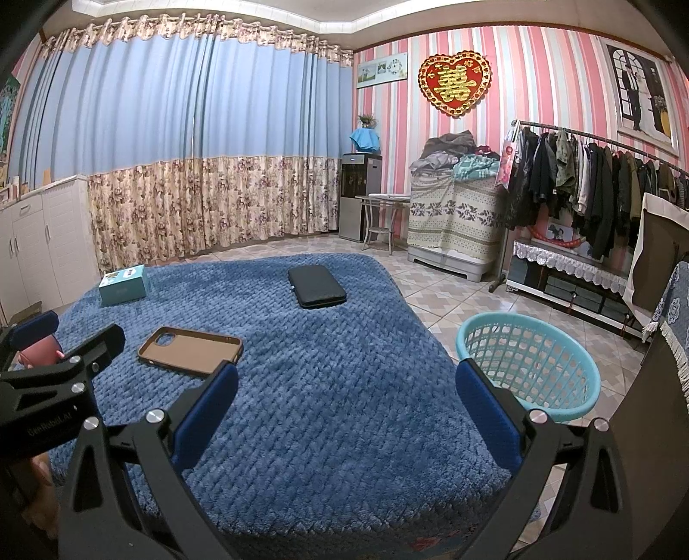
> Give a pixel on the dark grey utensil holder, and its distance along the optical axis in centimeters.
I can't see the dark grey utensil holder here.
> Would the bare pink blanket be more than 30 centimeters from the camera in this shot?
I'd need a view that shows the bare pink blanket, and this one doesn't.
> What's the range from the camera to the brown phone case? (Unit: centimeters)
The brown phone case sits about 30.1 centimeters away.
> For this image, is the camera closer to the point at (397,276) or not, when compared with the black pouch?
No.
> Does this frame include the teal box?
Yes.
